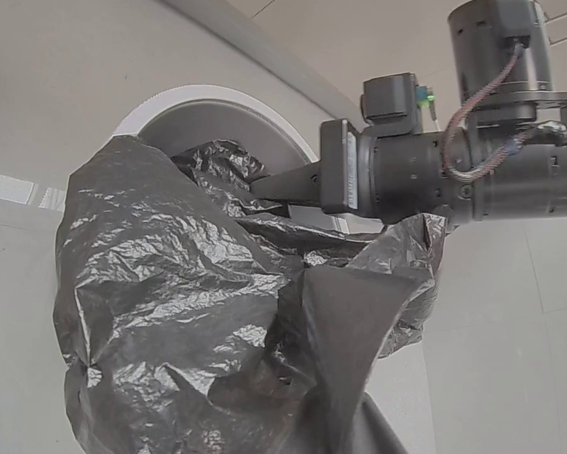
Q1. what depth is the spot at pixel column 486, row 163 at
Report lengths in m.
A1. 0.147 meters

Q2. What distance is there between the spot at pixel column 202, row 18 and the spot at pixel column 216, row 46, in m?
A2. 0.064 meters

Q3. Kindly provide the distance between the spot at pixel column 452, row 386 and the spot at pixel column 566, row 122. Report lengths in m.
A3. 0.973 meters

Q4. Estimate how far the spot at pixel column 377, row 389 lies from the spot at pixel column 394, row 2 in the physical scene. Report lengths in m.
A4. 0.838 meters

Q5. Which one is less deep in the scene, the spot at pixel column 566, row 122 or the spot at pixel column 452, row 386?
A5. The spot at pixel column 566, row 122

Q6. What is the depth value of the spot at pixel column 202, row 18, in m?
A6. 0.580 meters

